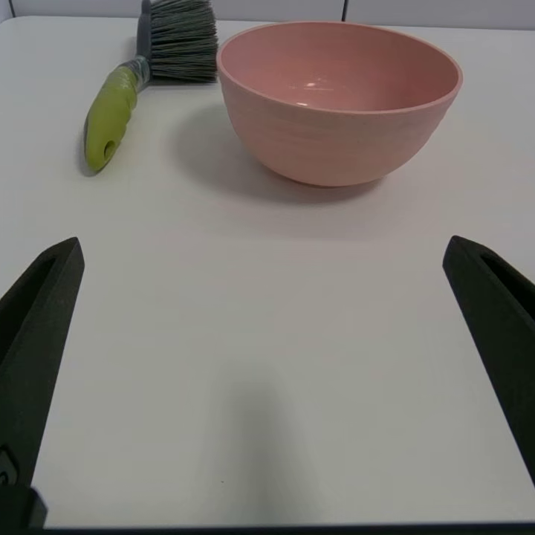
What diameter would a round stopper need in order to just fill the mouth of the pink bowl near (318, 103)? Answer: 5.5in
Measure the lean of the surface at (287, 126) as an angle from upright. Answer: 12°
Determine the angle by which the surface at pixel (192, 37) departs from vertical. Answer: 65°
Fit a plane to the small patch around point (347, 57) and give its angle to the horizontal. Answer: 74°
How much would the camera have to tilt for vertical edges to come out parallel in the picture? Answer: 43°
